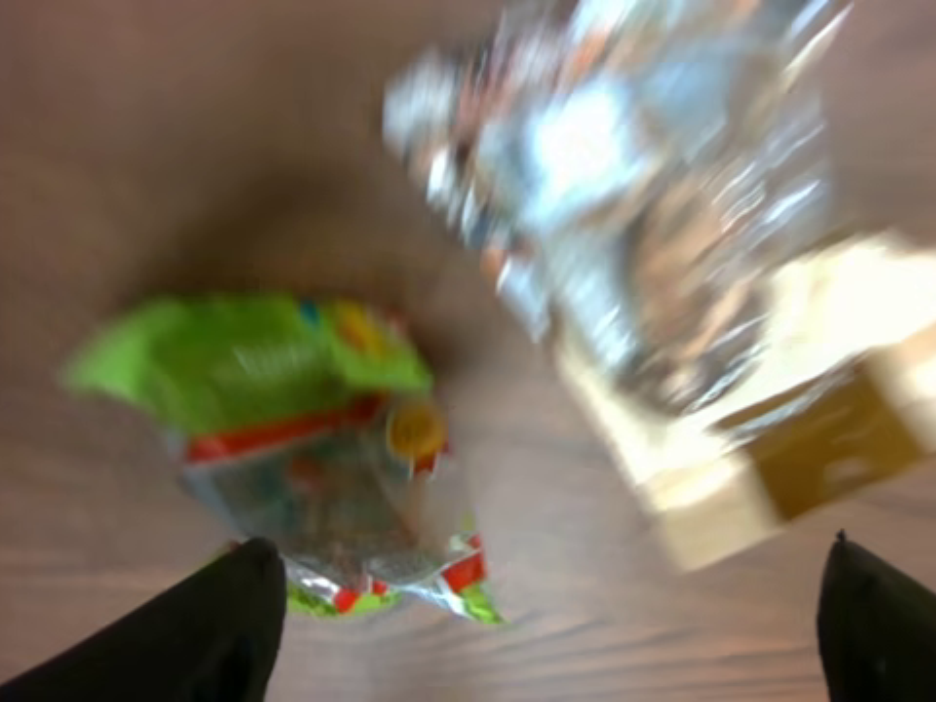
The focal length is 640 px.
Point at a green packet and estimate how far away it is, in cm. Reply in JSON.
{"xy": [227, 363], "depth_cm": 19.8}
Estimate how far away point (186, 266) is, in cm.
24.2
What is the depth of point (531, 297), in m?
0.259
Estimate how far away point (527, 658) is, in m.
0.314
